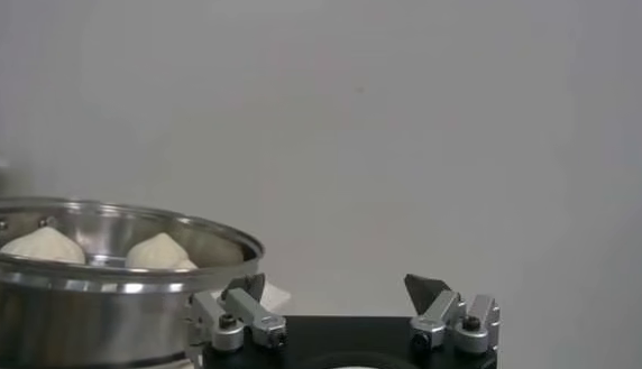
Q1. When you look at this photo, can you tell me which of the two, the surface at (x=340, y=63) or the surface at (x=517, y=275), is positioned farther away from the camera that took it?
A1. The surface at (x=340, y=63)

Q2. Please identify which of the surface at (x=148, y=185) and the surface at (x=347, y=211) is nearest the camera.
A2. The surface at (x=347, y=211)

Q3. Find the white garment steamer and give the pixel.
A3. Not in this picture

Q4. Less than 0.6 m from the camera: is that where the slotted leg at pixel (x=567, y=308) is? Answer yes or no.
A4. No slotted leg in view

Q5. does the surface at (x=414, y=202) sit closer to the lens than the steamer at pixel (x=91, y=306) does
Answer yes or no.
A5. No

